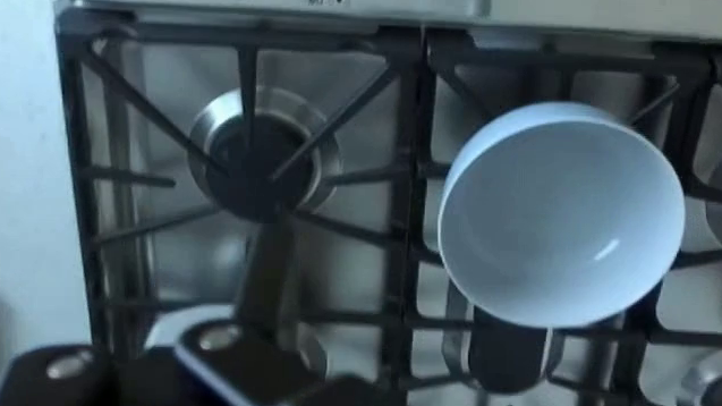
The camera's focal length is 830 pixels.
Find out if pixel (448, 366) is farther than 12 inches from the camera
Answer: yes
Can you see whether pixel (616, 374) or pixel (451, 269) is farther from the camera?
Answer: Probably pixel (616, 374).
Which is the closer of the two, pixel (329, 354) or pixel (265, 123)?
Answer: I'd say pixel (265, 123).
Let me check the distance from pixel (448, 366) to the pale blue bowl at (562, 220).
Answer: The distance is about 6.7 inches.
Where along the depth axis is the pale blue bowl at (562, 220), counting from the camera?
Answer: It's 24.0 inches away.
